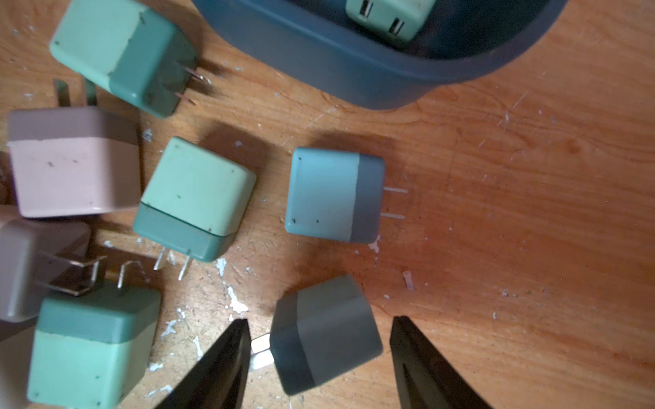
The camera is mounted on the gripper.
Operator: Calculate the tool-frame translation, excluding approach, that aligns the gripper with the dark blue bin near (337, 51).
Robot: 0.5 cm right, 9.4 cm up
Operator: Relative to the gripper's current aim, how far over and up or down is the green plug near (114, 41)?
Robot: 9.3 cm left, 10.1 cm up
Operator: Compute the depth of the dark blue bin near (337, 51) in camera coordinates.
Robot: ~7.3 cm
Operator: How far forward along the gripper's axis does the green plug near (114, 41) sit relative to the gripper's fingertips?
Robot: ~5.7 cm
